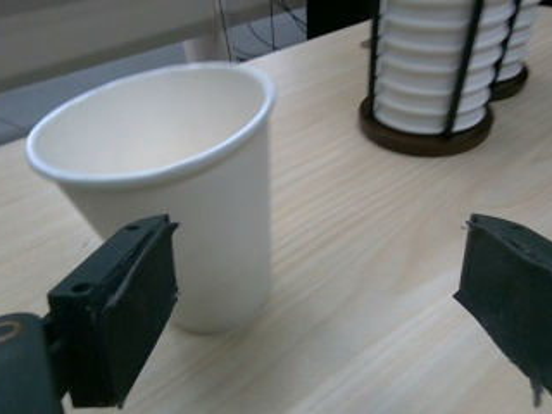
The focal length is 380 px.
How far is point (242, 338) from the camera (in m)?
0.18
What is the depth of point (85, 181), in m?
0.10
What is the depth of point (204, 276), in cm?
14.5
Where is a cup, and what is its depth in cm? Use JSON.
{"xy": [181, 188], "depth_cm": 10.9}
